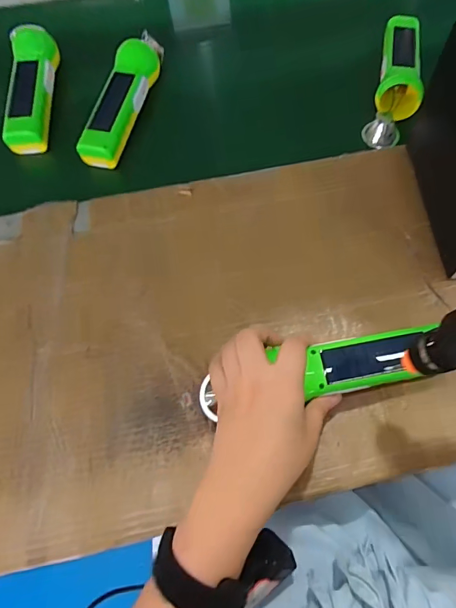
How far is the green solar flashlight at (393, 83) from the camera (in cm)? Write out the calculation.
Endpoints: (415, 16), (384, 148)
True span ≈ 16.7 cm
Span in pixels = √((415 - 384)² + (148 - 16)²) = 136 px
Focal length ≈ 400 px
Depth = focal length × true span / span in pixels = 400 × 16.7 / 136 = 49.1 cm
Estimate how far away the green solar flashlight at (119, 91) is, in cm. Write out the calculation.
Endpoints: (146, 30), (88, 166)
True span ≈ 17.7 cm
Span in pixels = √((146 - 88)² + (166 - 30)²) = 148 px
Depth = focal length × true span / span in pixels = 400 × 17.7 / 148 = 47.8 cm
